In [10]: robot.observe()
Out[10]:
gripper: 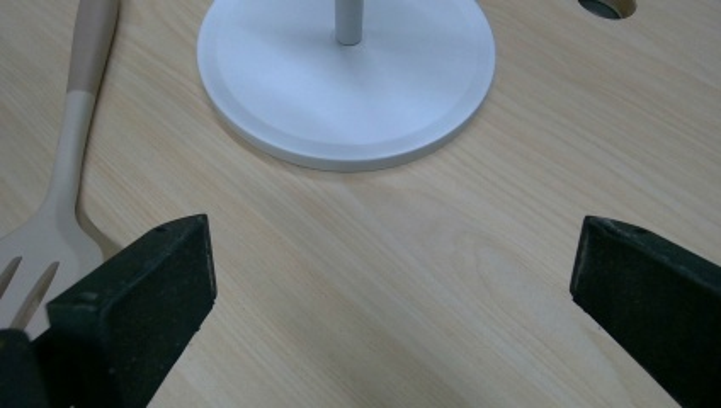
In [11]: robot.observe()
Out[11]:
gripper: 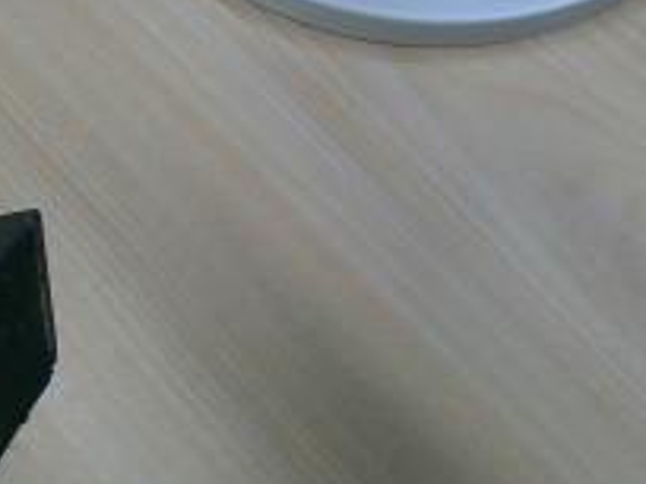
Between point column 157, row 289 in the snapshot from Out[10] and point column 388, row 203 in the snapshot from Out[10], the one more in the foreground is point column 157, row 289 in the snapshot from Out[10].
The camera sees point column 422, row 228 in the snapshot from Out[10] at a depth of 21.3 cm.
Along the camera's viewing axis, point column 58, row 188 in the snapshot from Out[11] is 18.3 cm out.
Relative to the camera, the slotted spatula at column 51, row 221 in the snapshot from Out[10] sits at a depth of 19.3 cm.
